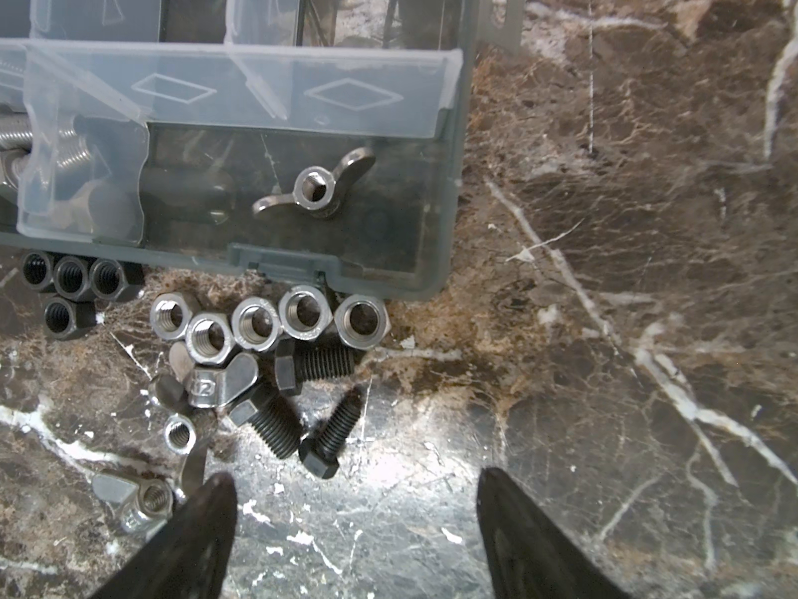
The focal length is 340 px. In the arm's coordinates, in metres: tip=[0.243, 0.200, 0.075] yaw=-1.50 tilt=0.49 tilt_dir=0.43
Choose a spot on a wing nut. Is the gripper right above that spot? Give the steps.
Wing nut: at (315, 188)
Going straight down, the gripper lands at: (381, 408)
Offset right in the image ≈ -0.027 m
Offset up in the image ≈ 0.094 m
Image right, in the arm's axes = (cos(yaw), sin(yaw)) = (cos(-1.50), sin(-1.50)) = (0.071, -0.997)
Image up, in the arm's axes = (-sin(yaw), cos(yaw)) = (0.997, 0.071)
Move = offset right × image right + offset up × image up = -0.027 × (0.071, -0.997) + 0.094 × (0.997, 0.071) = (0.092, 0.034) m
New position = tip + move = (0.243, 0.200) + (0.092, 0.034) = (0.335, 0.234) m
Distance to move = √(0.092² + 0.034²) = 0.098 m
Lined up (within 0.02 m)? 0.098 ≥ 0.02, so no
